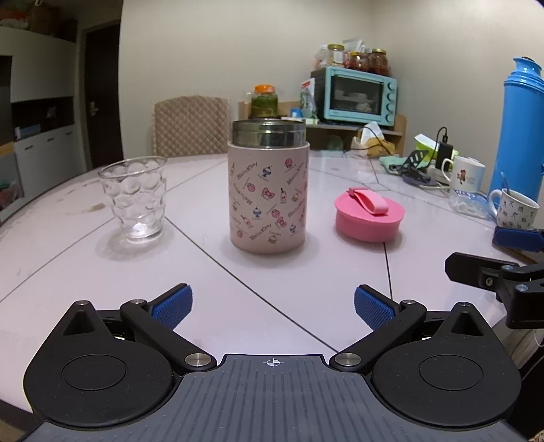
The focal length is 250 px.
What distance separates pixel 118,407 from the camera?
37 mm

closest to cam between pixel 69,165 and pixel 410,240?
pixel 410,240

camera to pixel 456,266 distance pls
130 mm

